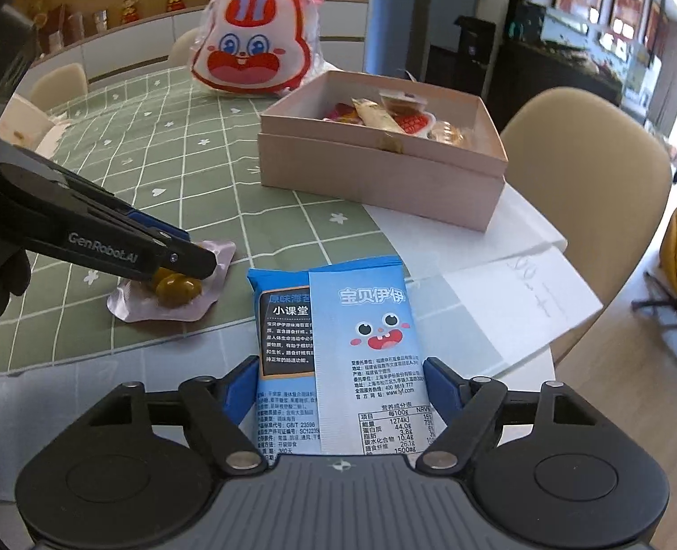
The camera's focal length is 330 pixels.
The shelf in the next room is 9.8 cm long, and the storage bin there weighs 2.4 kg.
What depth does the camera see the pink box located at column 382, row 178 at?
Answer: 24.8 centimetres
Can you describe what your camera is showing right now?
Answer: My gripper is at a blue and white snack packet on a table with a green checked cloth, with an open pink box of assorted items behind it and another robot arm at the left.
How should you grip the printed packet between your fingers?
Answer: Gently, without crushing it
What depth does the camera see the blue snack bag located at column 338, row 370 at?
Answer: 12.9 centimetres
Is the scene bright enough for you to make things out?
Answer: Yes, it's well lit
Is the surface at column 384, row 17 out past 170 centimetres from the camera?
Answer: yes
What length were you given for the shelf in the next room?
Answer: The shelf is 9.8 cm long.
